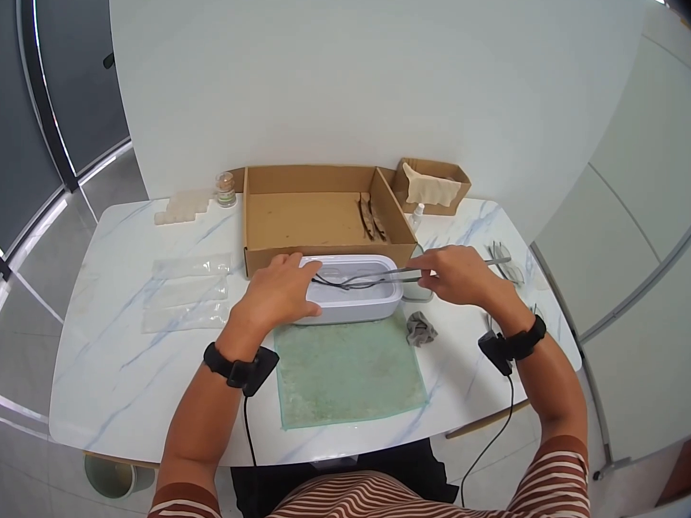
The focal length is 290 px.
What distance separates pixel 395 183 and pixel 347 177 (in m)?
0.131

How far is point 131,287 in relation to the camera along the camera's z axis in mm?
464

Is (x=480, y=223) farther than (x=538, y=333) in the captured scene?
Yes

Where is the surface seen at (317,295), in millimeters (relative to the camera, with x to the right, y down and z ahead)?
(-48, 62, 500)

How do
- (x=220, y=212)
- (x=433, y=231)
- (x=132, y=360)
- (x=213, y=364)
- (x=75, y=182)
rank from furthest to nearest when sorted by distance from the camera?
(x=75, y=182) > (x=433, y=231) > (x=220, y=212) > (x=132, y=360) > (x=213, y=364)

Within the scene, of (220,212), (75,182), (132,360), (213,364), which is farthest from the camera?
(75,182)

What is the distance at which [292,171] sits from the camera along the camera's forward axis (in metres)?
0.708

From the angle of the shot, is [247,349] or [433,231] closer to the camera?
[247,349]

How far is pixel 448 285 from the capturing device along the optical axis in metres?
0.379

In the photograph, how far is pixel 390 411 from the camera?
42.3cm

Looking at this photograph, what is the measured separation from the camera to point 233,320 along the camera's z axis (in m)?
0.327

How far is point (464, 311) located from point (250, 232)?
49.4cm

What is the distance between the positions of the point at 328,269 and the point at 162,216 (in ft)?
1.367

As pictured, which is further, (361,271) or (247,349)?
(361,271)

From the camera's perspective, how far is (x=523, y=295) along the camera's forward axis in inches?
24.98

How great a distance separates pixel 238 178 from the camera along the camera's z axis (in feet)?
2.062

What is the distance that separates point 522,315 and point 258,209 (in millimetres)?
571

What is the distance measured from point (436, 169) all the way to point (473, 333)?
1.428 ft

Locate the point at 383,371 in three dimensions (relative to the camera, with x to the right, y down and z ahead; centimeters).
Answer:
(6.7, 18.9, 46.8)

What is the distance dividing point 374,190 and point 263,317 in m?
0.479

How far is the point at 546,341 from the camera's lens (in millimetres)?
311

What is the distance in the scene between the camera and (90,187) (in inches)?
64.75

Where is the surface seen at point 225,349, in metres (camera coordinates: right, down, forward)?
(-0.137, 0.104, 0.307)
